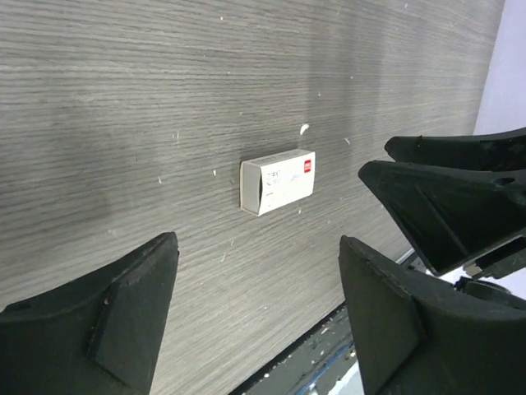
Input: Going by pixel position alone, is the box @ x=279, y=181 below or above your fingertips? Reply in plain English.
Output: In the camera image, the box @ x=279, y=181 is above the fingertips.
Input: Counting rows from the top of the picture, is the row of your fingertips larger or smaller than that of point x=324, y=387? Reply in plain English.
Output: The row number is smaller for the fingertips.
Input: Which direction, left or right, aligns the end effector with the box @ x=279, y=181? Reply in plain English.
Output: Relative to my fingers, the box is on my right.
